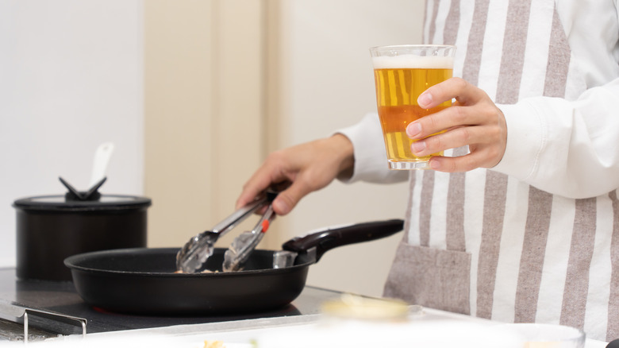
The actual distance between the beer glass at x=405, y=92 and the frying pan at x=207, y=289 is close to 0.30 metres.
In the comparison between the black pot and the frying pan at x=207, y=289, the closer to the camera is the frying pan.
Between the beer glass at x=405, y=92 and the pot lid, the one closer to the camera is the beer glass.
Between the surface at x=524, y=123 and the metal tongs at x=210, y=237, the nearer to the camera turns out to be the surface at x=524, y=123.
As the crow flies, the black pot at x=74, y=229 to the metal tongs at x=210, y=237 is 0.21 metres.
From the viewpoint of this photo, the surface at x=409, y=256 is 1.45 metres away.
The pot lid at x=82, y=200 lies at a distance from the surface at x=480, y=13 of about 0.57 metres.
